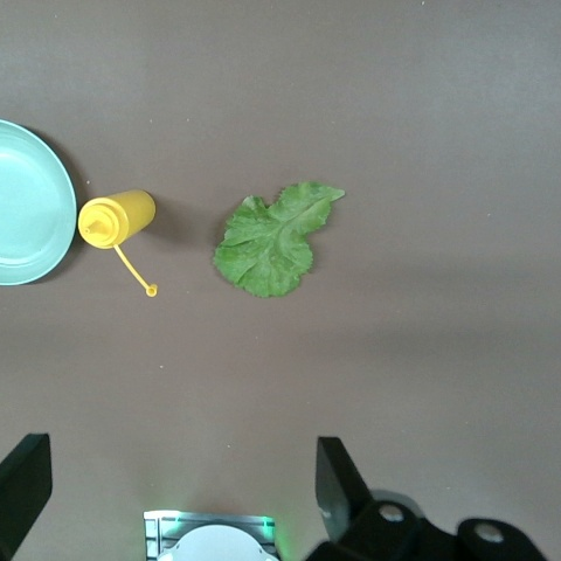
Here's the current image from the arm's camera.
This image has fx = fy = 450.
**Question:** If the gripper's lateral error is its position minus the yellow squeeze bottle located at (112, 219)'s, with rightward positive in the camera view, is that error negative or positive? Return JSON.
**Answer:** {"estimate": "positive"}

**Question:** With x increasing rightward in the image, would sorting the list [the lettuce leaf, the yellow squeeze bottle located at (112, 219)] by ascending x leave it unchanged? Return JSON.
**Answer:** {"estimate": "no"}

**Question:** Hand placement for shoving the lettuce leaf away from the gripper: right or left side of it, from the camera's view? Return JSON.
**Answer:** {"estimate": "left"}

